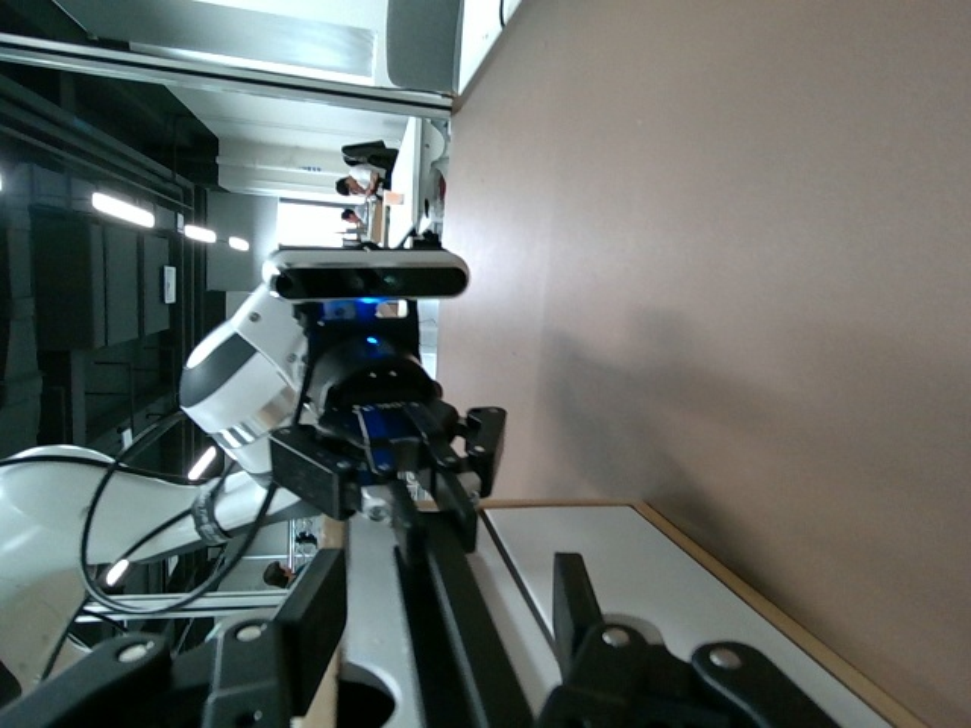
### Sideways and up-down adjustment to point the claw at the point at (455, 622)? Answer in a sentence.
The horizontal and vertical correction to target the point at (455, 622) is 0.001 m to the right and 0.019 m down.

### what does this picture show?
it's a sideways view from a gripper camera, showing a white robot arm with a black gripper next to a plain surface in a big indoor space.

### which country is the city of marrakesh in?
marrakesh is in morocco.

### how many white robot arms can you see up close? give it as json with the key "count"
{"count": 1}

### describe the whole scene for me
the view is turned on its side, with a plain brownish surface filling the right and a white robot arm with a black gripper on the left. black gripper parts poke in along the bottom, near a pale panel with a brown edge. further back there's a room with a dark ceiling, bright strip lights and a few people.

